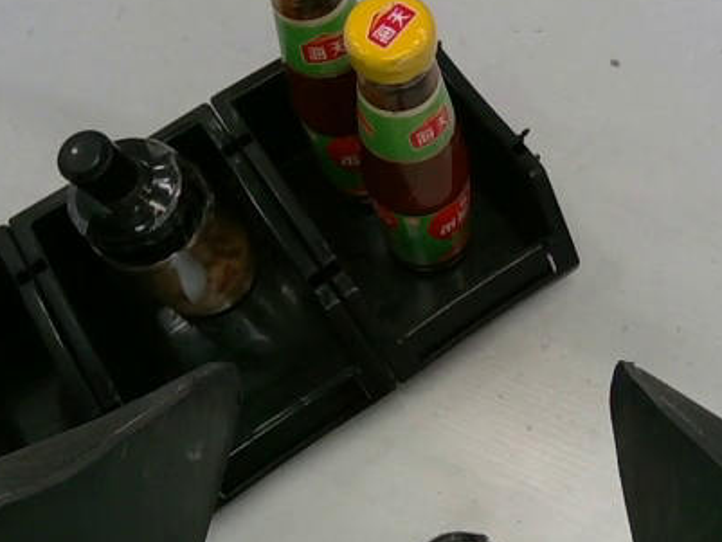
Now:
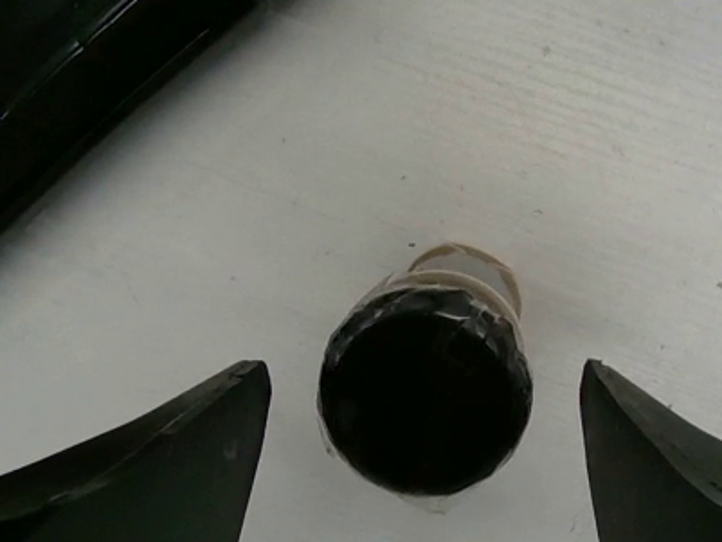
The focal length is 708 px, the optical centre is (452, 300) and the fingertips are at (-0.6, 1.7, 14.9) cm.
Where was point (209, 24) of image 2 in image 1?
[369, 397]
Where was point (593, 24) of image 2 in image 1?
[556, 417]
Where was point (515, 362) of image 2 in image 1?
out of view
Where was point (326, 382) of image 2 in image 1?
out of view
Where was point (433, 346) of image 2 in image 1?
out of view
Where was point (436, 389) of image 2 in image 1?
out of view
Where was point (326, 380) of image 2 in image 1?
out of view
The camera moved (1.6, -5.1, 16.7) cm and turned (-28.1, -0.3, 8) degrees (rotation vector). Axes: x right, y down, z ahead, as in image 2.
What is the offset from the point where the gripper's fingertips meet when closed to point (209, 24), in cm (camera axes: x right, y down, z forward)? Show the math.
In image 1: (369, 397)
Lens distortion: small
With the camera's turn undone = (369, 397) rotated by (28.1, 0.3, -8) degrees = (358, 51)
Disparity in x = 358 - 209 = 149 px
Pixels from centre = 358 - 452 = -94 px
Depth = (focal length * move right - pixels from centre * move ahead) / disparity = (708 * 1.6 - (-94) * 16.7) / 149 = (1132.8 - (-1569.8)) / 149 = 2702.6 / 149 = 18.1 cm
Right of the camera = (x - centre x) * depth / focal length = (209 - 452) * 18.1 / 708 = -6.2 cm
Down from the camera = (y - centre y) * depth / focal length = (24 - 300) * 18.1 / 708 = -7.1 cm
From the fingertips = (right, down, depth) - fingertips = (-6.2, -7.1, 18.1) - (-0.6, 1.7, 14.9) = (-5.6, -8.8, 3.2) cm
Would closing now pinch that exact spot? no
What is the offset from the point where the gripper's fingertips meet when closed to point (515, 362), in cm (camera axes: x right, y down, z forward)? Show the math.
In image 1: out of view, so can't triangulate
Depth by eye ≈ 13.1 cm
Right of the camera = (x - centre x) * depth / focal length = (515 - 452) * 13.1 / 708 = 1.2 cm
Down from the camera = (y - centre y) * depth / focal length = (362 - 300) * 13.1 / 708 = 1.1 cm
From the fingertips = (right, down, depth) - fingertips = (1.2, 1.1, 13.1) - (-0.6, 1.7, 14.9) = (1.8, -0.6, -1.8) cm
Would closing now pinch that exact spot? maybe
